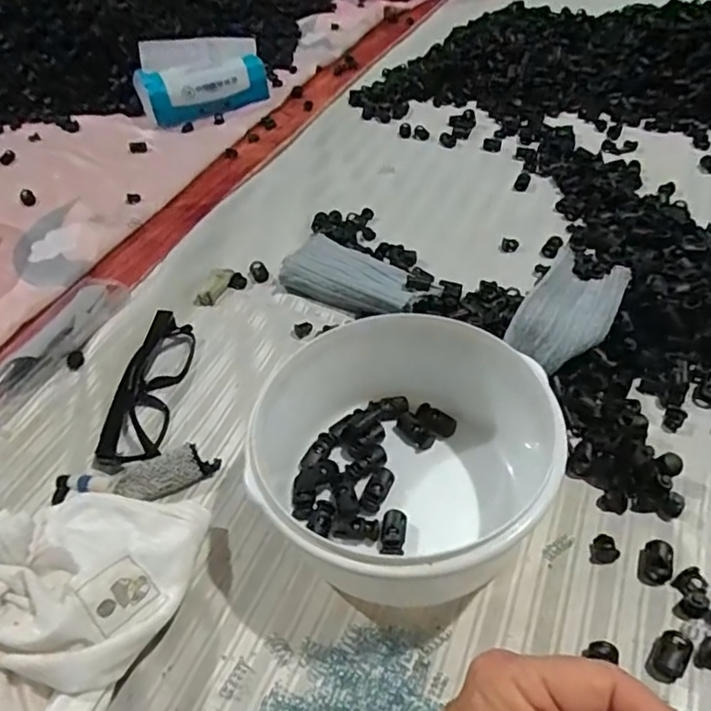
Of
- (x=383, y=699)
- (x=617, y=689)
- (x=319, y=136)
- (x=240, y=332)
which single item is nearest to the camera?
(x=617, y=689)

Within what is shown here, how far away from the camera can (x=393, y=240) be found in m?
0.561

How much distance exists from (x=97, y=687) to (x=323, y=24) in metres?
1.058

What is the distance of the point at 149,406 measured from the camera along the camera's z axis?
1.420 feet

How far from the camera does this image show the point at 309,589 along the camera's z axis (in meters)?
0.330

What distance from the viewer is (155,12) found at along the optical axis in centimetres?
90.9

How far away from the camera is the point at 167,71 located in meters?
0.768

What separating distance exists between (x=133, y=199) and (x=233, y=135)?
0.187 meters

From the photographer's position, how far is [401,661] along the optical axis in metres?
0.297

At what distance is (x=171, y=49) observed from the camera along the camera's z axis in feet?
2.527

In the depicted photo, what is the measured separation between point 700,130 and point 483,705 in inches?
25.51

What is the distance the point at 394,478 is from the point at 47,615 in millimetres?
195

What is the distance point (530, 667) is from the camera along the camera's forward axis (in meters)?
0.211

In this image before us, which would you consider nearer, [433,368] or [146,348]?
[433,368]

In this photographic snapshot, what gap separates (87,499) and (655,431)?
0.356 meters

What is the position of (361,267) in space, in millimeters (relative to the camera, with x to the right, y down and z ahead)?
(5, -71, 481)

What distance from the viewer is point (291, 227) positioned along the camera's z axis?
23.10 inches

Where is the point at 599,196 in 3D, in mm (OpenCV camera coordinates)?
(227, -148, 555)

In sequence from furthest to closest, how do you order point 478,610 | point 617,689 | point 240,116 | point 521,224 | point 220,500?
point 240,116 → point 521,224 → point 220,500 → point 478,610 → point 617,689

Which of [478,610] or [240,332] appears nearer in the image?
[478,610]

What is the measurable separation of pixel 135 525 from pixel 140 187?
1.521 ft

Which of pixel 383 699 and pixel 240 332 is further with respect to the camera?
pixel 240 332

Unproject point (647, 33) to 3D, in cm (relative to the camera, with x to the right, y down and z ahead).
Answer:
(35.3, -38.9, 72.2)
